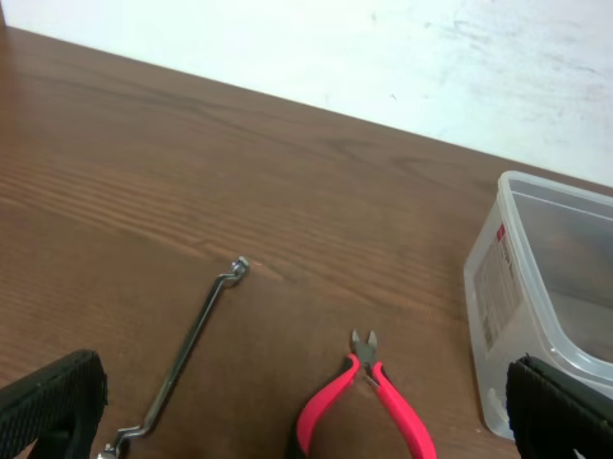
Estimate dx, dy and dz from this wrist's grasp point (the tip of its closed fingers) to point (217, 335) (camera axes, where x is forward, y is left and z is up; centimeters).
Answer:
(18.5, 5.9, -3.8)

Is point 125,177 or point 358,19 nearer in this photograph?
point 125,177

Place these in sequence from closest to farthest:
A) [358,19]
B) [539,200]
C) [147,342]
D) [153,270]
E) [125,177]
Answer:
1. [147,342]
2. [153,270]
3. [539,200]
4. [125,177]
5. [358,19]

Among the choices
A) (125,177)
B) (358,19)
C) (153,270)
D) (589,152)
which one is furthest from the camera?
(589,152)

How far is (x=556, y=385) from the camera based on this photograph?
0.078 meters

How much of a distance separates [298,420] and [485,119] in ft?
1.551

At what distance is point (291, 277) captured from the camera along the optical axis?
1.096ft

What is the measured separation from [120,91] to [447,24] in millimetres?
409

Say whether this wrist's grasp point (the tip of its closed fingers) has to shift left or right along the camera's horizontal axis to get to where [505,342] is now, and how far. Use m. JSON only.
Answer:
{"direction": "right", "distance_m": 0.126}

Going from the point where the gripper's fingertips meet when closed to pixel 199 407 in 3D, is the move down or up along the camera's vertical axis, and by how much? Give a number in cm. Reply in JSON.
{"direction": "down", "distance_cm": 7.0}

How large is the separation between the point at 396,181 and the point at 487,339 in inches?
9.27

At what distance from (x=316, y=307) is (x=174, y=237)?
131 millimetres

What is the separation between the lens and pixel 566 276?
37.5 centimetres

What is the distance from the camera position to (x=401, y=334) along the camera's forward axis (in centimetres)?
31.1

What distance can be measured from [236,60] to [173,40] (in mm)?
92

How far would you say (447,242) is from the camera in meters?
0.409

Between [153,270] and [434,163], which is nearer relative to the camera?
[153,270]

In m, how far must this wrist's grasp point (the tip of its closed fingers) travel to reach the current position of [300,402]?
0.176

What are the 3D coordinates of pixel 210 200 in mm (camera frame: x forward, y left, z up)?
(389, 90, 27)

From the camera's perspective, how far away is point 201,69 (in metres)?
0.580

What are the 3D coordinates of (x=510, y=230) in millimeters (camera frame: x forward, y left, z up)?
(274, -135, 0)

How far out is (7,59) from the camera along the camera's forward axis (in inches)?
20.87

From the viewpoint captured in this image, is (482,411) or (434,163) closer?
(482,411)

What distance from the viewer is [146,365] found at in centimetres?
25.5

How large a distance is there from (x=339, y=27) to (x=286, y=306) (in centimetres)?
37.3

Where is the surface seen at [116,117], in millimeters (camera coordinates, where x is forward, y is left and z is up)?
(470, 216, 127)

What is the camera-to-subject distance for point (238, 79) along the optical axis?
1.897 ft
